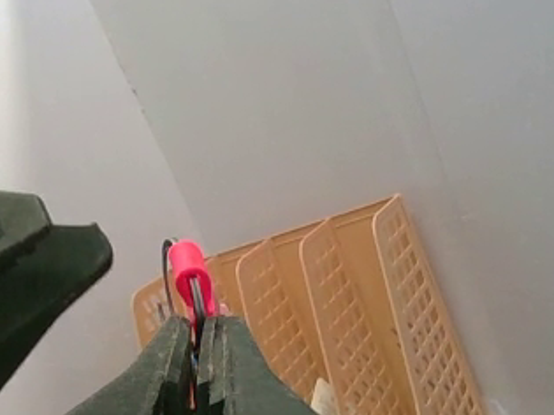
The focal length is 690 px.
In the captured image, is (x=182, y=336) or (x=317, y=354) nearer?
(x=182, y=336)

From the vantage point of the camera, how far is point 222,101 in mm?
857

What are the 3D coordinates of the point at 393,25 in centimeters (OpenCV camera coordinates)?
(10.7, -16.8, 65.9)

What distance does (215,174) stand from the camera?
91.9cm

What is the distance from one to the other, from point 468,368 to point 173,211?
444 mm

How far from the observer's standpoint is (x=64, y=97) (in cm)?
88.9

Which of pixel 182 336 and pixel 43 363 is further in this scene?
pixel 43 363

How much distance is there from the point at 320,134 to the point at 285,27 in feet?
0.392

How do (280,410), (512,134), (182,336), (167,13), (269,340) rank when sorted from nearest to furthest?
1. (280,410)
2. (182,336)
3. (512,134)
4. (269,340)
5. (167,13)

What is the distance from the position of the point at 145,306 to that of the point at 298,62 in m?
0.331

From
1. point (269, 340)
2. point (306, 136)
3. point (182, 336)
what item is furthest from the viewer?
point (306, 136)

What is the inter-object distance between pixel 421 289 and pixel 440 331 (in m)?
0.050

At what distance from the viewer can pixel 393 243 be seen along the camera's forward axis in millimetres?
661

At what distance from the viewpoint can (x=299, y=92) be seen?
76.7cm

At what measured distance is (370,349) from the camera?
0.738m

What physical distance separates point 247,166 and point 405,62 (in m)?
0.273

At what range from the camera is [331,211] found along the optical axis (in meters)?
0.799

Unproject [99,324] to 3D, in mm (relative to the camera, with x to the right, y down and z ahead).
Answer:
(-225, 148, 858)

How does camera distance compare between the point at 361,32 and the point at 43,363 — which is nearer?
the point at 361,32

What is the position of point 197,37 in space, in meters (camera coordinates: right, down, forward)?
(-0.097, -0.204, 0.847)

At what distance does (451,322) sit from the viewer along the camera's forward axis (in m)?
0.716

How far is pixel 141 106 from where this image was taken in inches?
38.28

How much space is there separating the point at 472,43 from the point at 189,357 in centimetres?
54.6
